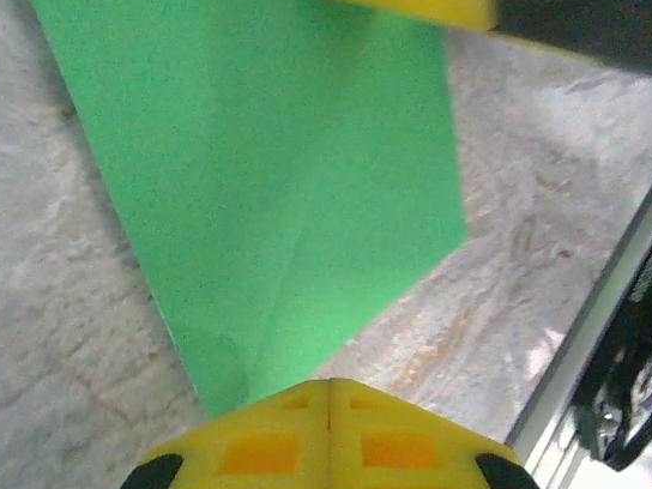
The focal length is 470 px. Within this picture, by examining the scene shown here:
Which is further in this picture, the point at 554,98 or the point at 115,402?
the point at 554,98

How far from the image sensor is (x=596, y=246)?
237 millimetres

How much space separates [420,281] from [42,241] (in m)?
0.100

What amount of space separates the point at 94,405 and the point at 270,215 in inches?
1.88

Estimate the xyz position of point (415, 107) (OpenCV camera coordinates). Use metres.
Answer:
(0.023, -0.036, 0.123)

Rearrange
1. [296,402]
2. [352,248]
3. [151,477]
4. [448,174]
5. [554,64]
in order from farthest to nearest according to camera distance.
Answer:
[554,64], [448,174], [352,248], [296,402], [151,477]

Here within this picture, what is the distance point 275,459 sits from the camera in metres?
0.074

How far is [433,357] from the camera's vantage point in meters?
0.153

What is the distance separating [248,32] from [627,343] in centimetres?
29.1

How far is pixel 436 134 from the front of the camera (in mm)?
131

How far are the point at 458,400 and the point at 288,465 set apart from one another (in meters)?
0.112

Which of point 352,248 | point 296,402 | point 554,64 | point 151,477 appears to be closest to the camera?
point 151,477

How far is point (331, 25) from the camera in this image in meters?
0.099

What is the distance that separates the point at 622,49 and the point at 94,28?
0.080 meters

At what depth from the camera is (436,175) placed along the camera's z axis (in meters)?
0.135

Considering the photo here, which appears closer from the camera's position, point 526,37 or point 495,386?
point 526,37

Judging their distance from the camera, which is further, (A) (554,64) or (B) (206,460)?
(A) (554,64)

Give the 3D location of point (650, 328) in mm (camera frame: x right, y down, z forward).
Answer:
(197, 51, 287)

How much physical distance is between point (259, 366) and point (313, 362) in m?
0.016

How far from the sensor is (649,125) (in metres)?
0.257

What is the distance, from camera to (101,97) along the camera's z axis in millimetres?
72

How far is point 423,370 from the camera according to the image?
150 mm

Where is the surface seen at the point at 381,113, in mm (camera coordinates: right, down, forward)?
(14, -32, 115)
